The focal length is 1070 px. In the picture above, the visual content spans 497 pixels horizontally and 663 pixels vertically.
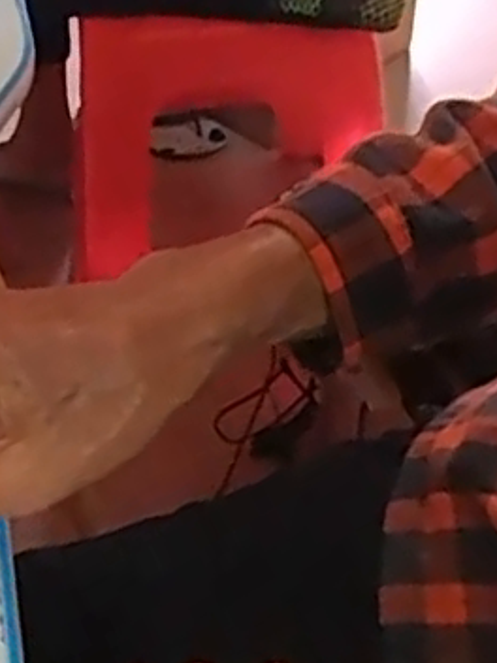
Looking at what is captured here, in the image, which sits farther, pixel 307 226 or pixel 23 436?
pixel 307 226

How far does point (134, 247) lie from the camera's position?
1.04 m

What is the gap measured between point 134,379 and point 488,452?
8.47 inches

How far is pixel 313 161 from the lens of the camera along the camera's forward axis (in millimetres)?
1579

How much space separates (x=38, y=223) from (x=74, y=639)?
508 millimetres

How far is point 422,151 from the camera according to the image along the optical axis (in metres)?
0.40

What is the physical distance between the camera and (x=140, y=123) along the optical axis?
971 mm

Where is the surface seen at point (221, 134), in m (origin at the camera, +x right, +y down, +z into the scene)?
(-0.040, -0.287, 1.547)

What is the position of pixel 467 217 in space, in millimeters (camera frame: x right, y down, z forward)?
(78, -41, 383)

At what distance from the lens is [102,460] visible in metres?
0.33

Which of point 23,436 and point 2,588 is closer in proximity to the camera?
point 23,436

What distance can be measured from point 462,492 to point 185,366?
0.19 m

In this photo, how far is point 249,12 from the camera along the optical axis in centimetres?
87.6

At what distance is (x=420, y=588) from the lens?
48.2 centimetres

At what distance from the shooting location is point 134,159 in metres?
0.98

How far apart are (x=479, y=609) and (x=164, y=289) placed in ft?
0.70

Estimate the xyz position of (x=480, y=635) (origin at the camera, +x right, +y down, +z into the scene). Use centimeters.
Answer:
(9.5, 12.3, 46.4)

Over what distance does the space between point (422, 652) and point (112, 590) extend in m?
0.15

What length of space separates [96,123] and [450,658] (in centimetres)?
61.3

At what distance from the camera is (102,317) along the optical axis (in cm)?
33.1
